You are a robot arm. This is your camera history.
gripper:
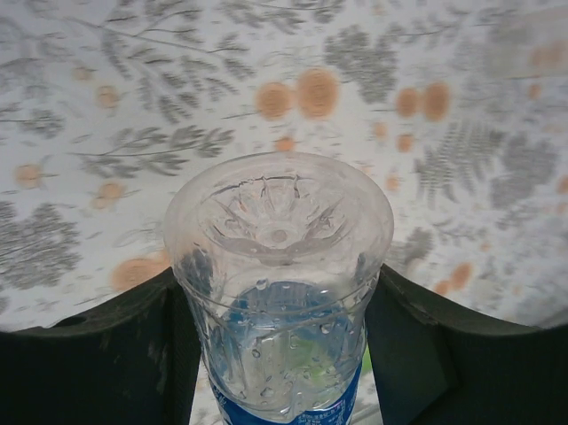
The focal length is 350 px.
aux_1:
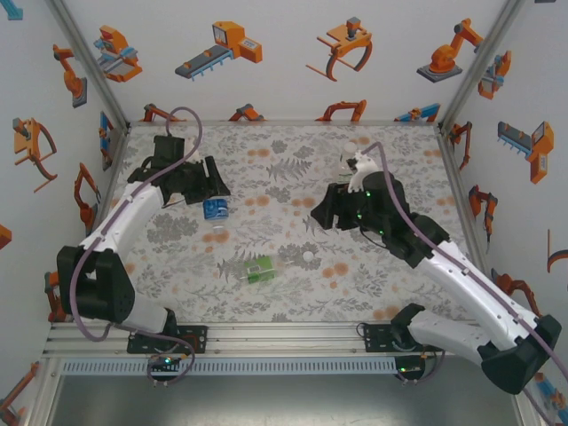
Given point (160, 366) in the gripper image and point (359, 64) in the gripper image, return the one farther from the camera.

point (359, 64) in the gripper image

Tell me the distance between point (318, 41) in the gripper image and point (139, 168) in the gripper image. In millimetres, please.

175 millimeters

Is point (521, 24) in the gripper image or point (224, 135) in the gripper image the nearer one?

point (224, 135) in the gripper image

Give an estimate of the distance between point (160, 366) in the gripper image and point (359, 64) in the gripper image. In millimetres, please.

293 millimeters

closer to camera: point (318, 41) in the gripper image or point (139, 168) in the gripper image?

point (139, 168) in the gripper image

